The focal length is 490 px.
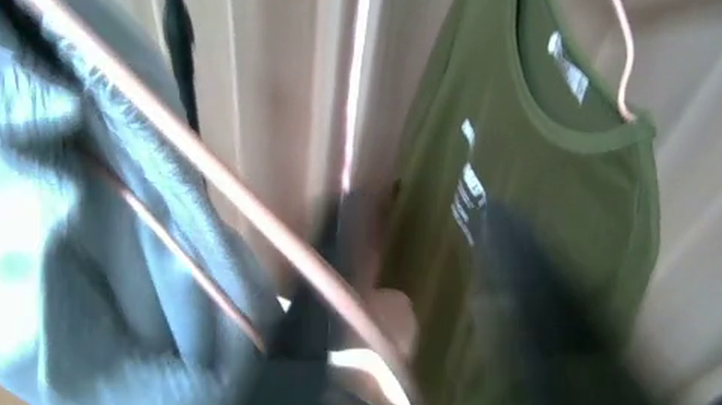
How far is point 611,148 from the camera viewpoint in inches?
10.71

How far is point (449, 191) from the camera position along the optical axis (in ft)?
1.879

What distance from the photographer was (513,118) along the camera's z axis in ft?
1.327

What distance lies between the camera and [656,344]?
0.684 metres

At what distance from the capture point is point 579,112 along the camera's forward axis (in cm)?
31.5

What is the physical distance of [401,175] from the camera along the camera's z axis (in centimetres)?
70.3

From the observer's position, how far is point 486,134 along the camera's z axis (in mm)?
460

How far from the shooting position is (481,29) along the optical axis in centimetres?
48.3
